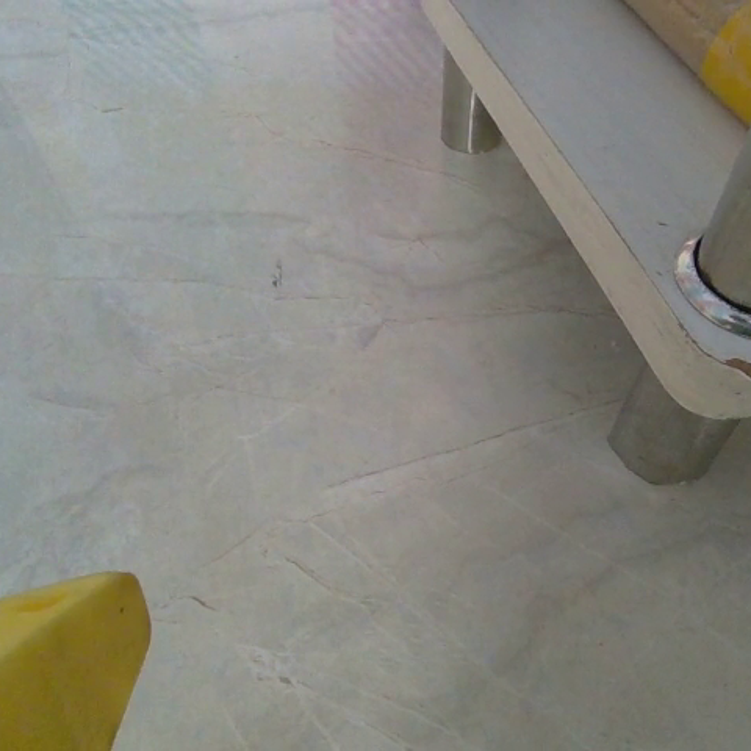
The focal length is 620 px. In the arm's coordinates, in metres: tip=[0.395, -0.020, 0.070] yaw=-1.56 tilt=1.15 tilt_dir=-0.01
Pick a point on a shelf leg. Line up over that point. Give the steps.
Shelf leg: at (668, 445)
Going straight down, the gripper lands at: (444, 693)
Offset right in the picture ≈ 0.054 m
Offset up in the picture ≈ 0.050 m
Picture right, in the arm's axes = (cos(yaw), sin(yaw)) = (cos(-1.56), sin(-1.56)) = (0.011, -1.000)
Picture up, in the arm's axes = (-sin(yaw), cos(yaw)) = (1.000, 0.011)
Move = offset right × picture right + offset up × picture up = 0.054 × (0.011, -1.000) + 0.050 × (1.000, 0.011) = (0.051, -0.053) m
Goal = tip + move = (0.395, -0.020) + (0.051, -0.053) = (0.446, -0.073) m
Distance to move = √(0.051² + (-0.053)²) = 0.074 m
Lined up to begin with (within 0.02 m)? 0.074 ≥ 0.02, so no
